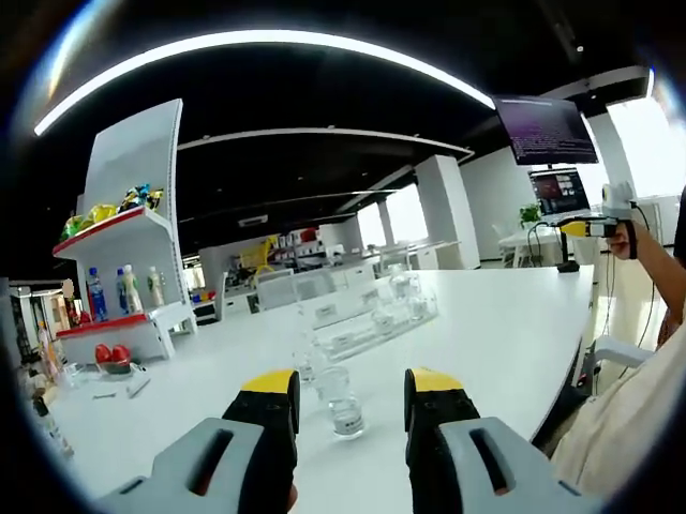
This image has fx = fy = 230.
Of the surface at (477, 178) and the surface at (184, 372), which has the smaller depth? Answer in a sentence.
Of the two, the surface at (477, 178) and the surface at (184, 372), the one nearest the camera is the surface at (184, 372).

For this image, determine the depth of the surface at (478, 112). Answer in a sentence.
Measured from the camera, the surface at (478, 112) is 2737 millimetres away.

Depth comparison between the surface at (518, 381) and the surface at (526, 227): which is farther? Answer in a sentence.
Ranking the surface at (518, 381) and the surface at (526, 227) by depth, the farther comes out as the surface at (526, 227).

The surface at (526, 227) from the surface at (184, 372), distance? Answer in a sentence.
A string stretched from the surface at (526, 227) to the surface at (184, 372) would measure 3336 millimetres.

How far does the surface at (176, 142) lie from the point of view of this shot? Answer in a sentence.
The z-distance from the camera to the surface at (176, 142) is 838 millimetres.

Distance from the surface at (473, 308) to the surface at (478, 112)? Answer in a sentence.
The surface at (473, 308) lies at a distance from the surface at (478, 112) of about 3848 millimetres.

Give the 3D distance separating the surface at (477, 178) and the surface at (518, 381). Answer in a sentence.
The vector from the surface at (477, 178) to the surface at (518, 381) has a length of 5522 millimetres.

